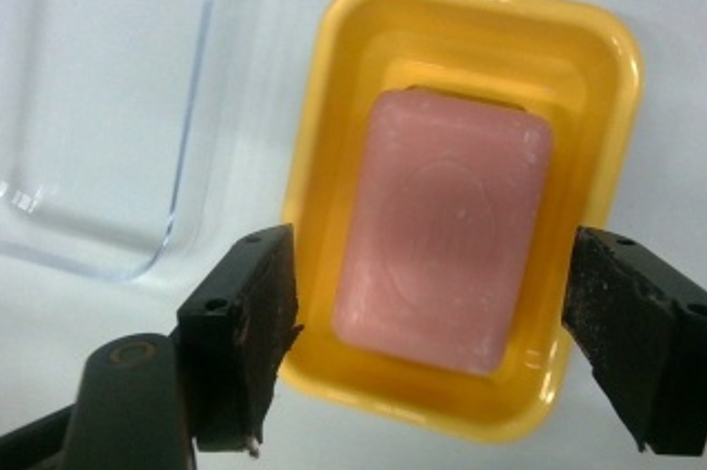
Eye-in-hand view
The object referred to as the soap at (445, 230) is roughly 76 mm long.
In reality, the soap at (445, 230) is 50 mm wide.
